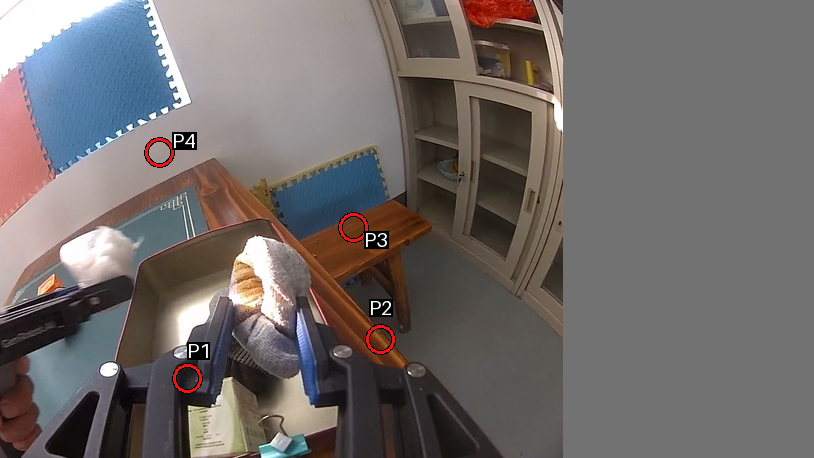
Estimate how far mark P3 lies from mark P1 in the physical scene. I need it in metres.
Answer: 0.831 m
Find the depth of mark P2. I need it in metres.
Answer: I'd estimate 0.194 m.
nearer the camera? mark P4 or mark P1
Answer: Pretty sure it's mark P1.
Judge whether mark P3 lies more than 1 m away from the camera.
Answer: no
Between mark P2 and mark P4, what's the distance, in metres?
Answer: 0.869 m
